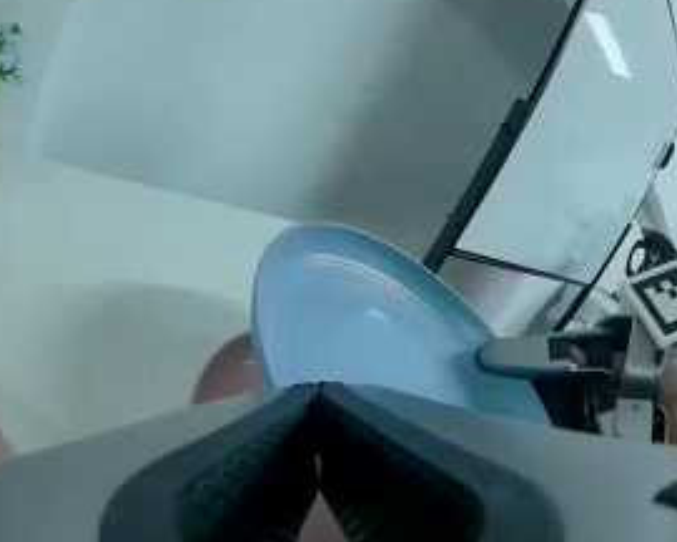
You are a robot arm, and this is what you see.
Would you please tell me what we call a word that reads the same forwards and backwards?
A palindrome.

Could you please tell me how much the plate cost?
I'm sorry, but I can't tell the price from a photo.

need distance the blue plate near [367, 314] to pixel [512, 26]
1.028 m

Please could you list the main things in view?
Plate, grippers, pinkish round object, dark-framed panel, black-and-white marker, greenery.

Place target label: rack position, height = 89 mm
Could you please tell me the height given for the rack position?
89 mm

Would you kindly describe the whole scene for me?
The view looks past a pair of dark gripper fingers towards a pale surface and a plain wall. Another gripper reaches in from the right and appears to hold a tilted dish, with a pinkish rounded object partly hidden behind it. A dark-framed panel stands at the upper right, and a bit of greenery shows at the left edge.

